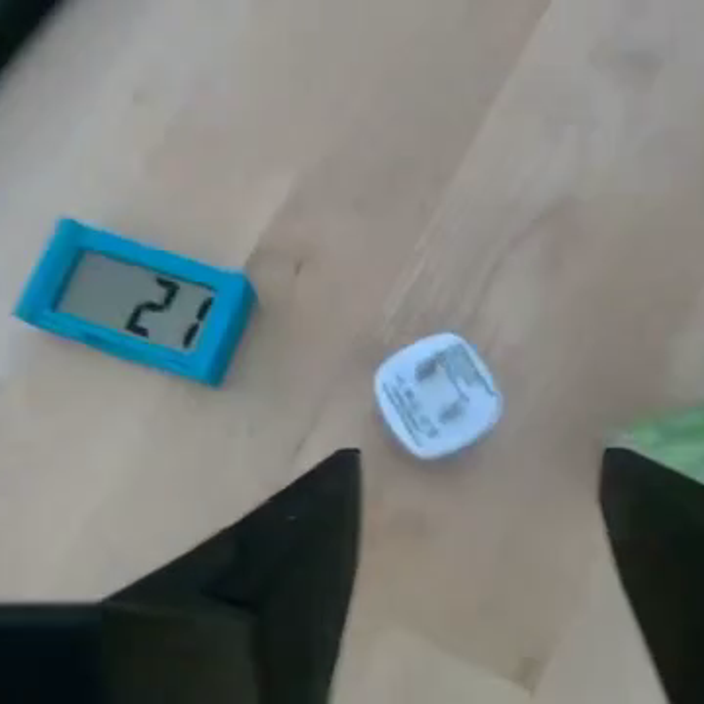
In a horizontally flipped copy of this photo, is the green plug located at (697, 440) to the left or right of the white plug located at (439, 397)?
left

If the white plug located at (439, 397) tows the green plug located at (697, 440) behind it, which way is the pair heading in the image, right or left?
left

